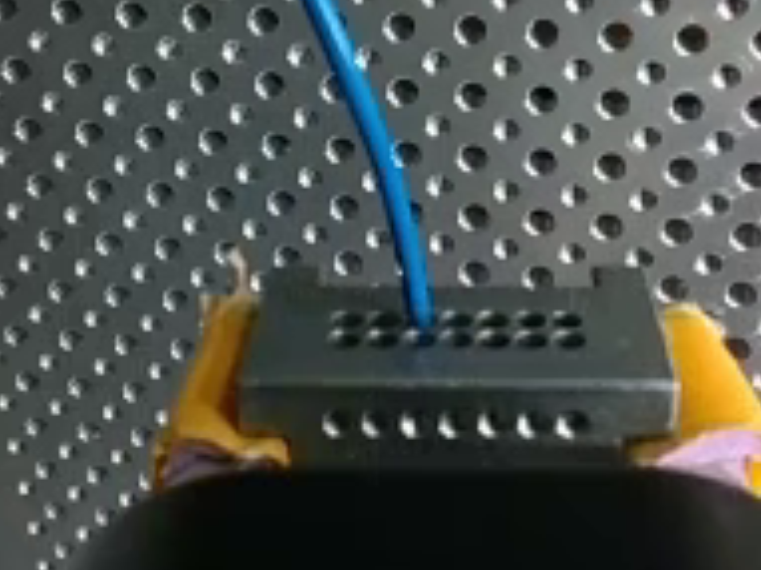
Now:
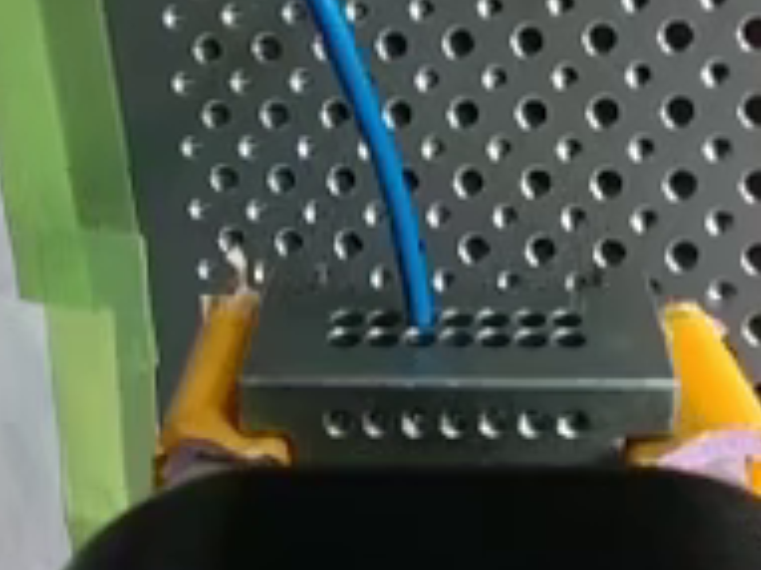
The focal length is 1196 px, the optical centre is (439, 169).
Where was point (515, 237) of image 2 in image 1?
out of view
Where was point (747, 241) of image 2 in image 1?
out of view
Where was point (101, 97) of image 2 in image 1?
out of view
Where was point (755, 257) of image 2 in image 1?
out of view
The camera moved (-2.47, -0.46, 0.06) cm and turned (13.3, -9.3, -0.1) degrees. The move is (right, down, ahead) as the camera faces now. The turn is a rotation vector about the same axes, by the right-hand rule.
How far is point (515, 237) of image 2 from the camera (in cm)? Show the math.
In image 1: out of view, so can't triangulate
Depth ~ 34.3 cm
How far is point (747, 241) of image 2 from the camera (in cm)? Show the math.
In image 1: out of view, so can't triangulate
Depth ~ 32.2 cm
